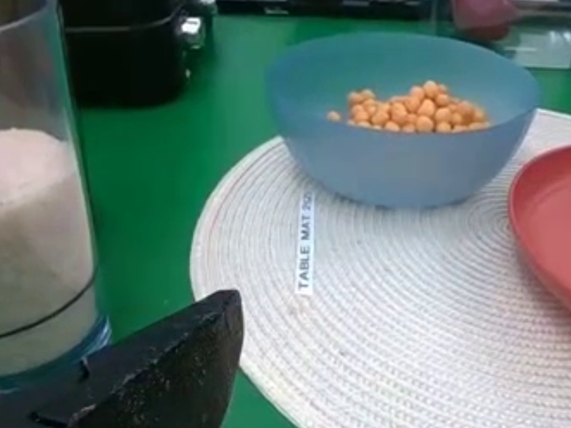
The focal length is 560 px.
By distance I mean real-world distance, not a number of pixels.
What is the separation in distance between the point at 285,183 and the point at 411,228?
3.61 inches

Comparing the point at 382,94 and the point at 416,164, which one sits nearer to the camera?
the point at 416,164

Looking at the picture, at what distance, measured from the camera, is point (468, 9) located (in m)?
0.579

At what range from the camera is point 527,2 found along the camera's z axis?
1.761 feet

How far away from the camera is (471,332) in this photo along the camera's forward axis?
257mm

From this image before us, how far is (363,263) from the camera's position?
1.001ft

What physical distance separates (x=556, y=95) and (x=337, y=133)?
313 millimetres

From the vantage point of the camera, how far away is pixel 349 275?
0.298 m

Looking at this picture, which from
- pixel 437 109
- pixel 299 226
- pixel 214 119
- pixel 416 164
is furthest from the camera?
pixel 214 119

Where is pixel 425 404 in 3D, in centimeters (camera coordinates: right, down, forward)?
(5.9, 8.0, 22.7)

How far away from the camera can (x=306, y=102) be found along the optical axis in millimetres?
405

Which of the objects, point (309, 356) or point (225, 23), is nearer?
point (309, 356)

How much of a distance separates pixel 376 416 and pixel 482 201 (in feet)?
0.586

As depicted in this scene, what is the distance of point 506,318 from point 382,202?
0.102 metres

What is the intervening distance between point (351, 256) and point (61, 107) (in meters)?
0.166

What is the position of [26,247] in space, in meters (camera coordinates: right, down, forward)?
(-0.083, 0.011, 0.200)

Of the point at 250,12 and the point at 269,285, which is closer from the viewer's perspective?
the point at 269,285

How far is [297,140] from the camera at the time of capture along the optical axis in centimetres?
33.1

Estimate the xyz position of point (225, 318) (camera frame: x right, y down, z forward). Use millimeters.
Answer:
(-10, 18, 100)

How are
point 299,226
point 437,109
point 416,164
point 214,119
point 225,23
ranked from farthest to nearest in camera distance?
point 225,23 > point 214,119 > point 437,109 > point 299,226 > point 416,164

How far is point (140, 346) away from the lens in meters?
0.084

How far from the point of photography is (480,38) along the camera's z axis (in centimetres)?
57.9

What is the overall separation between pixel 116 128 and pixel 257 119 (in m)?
0.107
